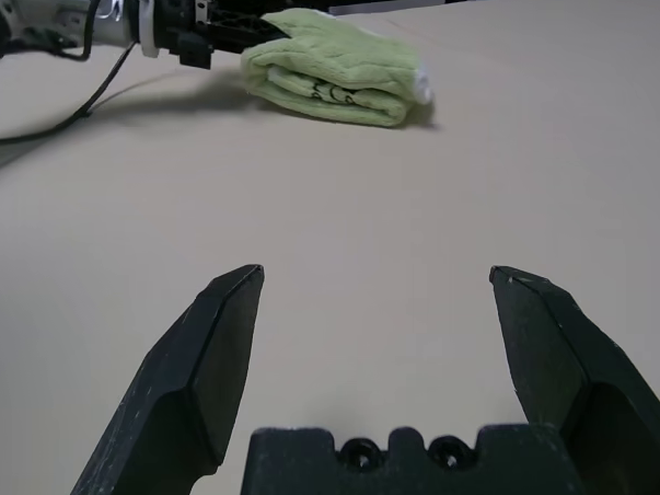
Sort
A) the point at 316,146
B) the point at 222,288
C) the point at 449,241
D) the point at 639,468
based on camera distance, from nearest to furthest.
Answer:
the point at 639,468
the point at 222,288
the point at 449,241
the point at 316,146

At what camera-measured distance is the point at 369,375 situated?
17.6cm

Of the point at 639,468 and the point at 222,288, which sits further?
the point at 222,288

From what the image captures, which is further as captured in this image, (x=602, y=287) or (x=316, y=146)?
(x=316, y=146)

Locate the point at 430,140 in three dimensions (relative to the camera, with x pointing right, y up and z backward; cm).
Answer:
(8.1, 8.6, -34.6)

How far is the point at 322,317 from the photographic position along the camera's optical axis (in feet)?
0.657

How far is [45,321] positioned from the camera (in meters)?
0.199

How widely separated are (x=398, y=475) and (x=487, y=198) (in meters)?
0.243

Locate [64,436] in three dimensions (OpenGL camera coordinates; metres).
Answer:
(-0.097, -0.069, -0.156)

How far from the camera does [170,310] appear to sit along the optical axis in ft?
0.671

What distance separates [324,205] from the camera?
0.915ft

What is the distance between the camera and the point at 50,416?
16.3 centimetres

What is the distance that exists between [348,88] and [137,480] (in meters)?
0.360

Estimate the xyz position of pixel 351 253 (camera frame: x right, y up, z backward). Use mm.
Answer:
(12, -3, -239)

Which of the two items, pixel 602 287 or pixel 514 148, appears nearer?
pixel 602 287

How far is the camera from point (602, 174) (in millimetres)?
296

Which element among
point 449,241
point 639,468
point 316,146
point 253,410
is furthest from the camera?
point 316,146

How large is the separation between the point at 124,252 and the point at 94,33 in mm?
250

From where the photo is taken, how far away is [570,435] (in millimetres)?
83

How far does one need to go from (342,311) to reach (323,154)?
0.545 ft

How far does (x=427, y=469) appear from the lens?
0.201ft

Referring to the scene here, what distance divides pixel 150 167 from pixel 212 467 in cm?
27.1

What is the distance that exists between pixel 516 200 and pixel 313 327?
16.2 cm
